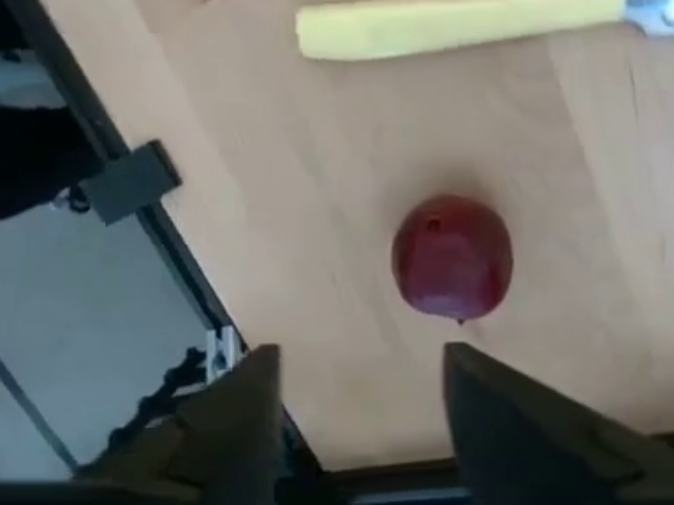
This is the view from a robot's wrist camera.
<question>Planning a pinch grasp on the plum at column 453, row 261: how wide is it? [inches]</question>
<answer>1.6</answer>
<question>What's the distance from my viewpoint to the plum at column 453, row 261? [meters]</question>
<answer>0.201</answer>
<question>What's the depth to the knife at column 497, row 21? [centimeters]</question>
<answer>18.2</answer>
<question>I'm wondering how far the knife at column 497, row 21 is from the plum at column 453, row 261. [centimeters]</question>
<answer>8.0</answer>
